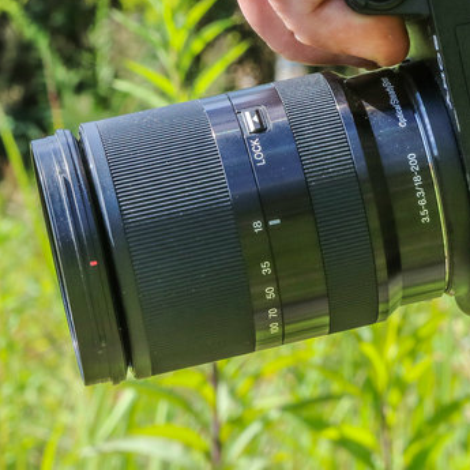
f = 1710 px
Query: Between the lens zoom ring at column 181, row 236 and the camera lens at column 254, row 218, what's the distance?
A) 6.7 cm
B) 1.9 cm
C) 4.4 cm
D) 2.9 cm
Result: B) 1.9 cm
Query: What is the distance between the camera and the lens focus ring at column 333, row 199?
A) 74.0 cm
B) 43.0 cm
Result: B) 43.0 cm
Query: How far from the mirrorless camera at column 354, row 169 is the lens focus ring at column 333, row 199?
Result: 1.0 cm
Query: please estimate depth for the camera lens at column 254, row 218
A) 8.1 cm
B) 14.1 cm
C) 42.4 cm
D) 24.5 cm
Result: C) 42.4 cm
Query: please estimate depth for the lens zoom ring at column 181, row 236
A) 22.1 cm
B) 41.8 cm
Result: B) 41.8 cm
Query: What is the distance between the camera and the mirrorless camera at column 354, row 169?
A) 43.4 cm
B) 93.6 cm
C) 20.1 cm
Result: A) 43.4 cm
